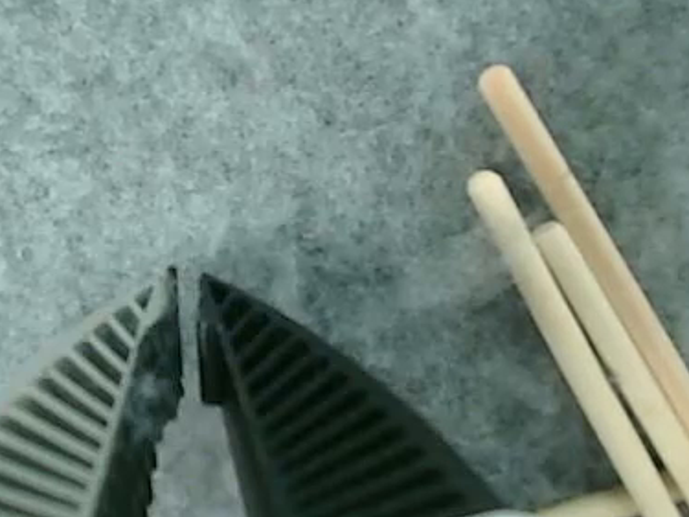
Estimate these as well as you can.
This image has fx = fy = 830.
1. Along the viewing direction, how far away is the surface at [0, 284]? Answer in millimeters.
about 129 mm
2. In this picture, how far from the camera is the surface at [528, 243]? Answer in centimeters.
about 13.4 cm
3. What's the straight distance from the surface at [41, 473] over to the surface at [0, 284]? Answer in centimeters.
about 5.2 cm
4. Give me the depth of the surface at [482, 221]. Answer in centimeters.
about 14.1 cm
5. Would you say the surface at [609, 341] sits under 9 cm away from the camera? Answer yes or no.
no
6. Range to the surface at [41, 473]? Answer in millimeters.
about 87 mm
